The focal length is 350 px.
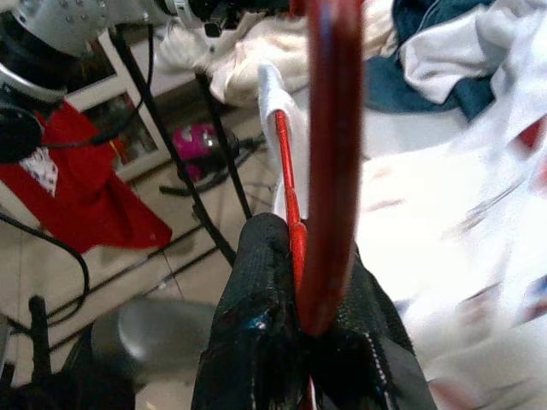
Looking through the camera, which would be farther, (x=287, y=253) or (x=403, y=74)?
(x=403, y=74)

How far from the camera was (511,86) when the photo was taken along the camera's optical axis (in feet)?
1.010

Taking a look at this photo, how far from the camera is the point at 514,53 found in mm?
313

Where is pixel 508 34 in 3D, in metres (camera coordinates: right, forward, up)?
(0.230, 0.342, 0.160)

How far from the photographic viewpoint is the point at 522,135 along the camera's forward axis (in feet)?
0.864

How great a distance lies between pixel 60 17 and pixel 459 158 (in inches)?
13.38

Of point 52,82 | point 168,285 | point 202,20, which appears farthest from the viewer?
point 168,285

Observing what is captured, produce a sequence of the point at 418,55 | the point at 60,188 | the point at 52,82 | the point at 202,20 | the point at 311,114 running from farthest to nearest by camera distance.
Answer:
the point at 60,188 → the point at 418,55 → the point at 52,82 → the point at 202,20 → the point at 311,114

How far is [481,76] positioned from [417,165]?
6.17 inches

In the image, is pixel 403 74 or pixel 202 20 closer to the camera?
pixel 202 20

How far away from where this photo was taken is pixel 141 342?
345 mm

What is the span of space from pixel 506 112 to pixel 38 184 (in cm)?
92.0

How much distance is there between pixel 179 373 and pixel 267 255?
0.365m

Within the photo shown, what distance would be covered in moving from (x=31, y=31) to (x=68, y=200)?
0.704m

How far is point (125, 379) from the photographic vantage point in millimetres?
343

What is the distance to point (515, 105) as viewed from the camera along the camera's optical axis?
0.277m

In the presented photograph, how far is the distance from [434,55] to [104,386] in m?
0.497

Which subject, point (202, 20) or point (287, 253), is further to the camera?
point (202, 20)

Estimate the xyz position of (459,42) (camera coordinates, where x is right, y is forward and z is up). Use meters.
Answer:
(0.208, 0.390, 0.175)

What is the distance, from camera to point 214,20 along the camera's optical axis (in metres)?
0.226

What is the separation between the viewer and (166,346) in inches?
13.89

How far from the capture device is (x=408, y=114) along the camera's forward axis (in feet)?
1.307

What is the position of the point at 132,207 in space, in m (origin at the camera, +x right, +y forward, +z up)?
(-0.413, 0.978, -0.035)
